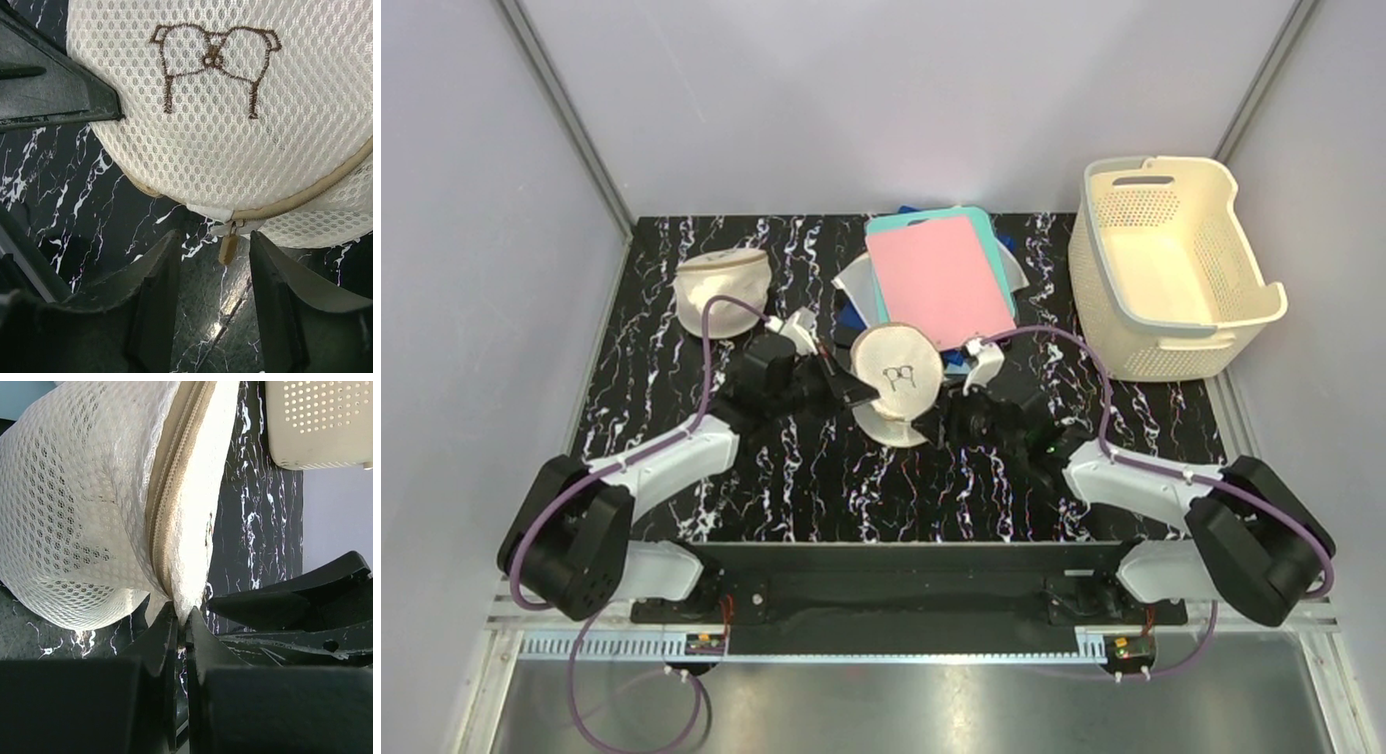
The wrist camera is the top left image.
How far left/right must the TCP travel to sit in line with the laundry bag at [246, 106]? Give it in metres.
Right by 0.015 m
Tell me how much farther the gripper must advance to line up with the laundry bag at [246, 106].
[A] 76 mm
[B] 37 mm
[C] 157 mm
B
